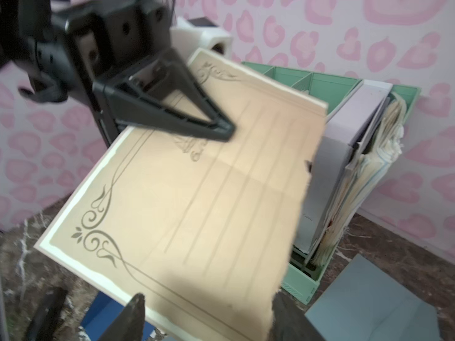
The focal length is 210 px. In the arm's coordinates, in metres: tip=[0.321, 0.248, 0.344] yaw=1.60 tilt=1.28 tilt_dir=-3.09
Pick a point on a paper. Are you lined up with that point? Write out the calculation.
Paper: at (175, 226)
Spot straight below the gripper: (213, 316)
Offset right in the picture ≈ -0.021 m
Offset up in the picture ≈ 0.040 m
Picture right, in the arm's axes = (cos(yaw), sin(yaw)) = (cos(1.60), sin(1.60)) = (-0.029, 1.000)
Picture up, in the arm's axes = (-sin(yaw), cos(yaw)) = (-1.000, -0.029)
Move = offset right * picture right + offset up * picture up = -0.021 * (-0.029, 1.000) + 0.040 * (-1.000, -0.029) = (-0.039, -0.022) m
Goal = tip + move = (0.321, 0.248) + (-0.039, -0.022) = (0.282, 0.226) m
Length of the move = sqrt((-0.039)^2 + (-0.022)^2) = 0.045 m
Lined up (within 0.02 m)? 0.045 >= 0.02, so no
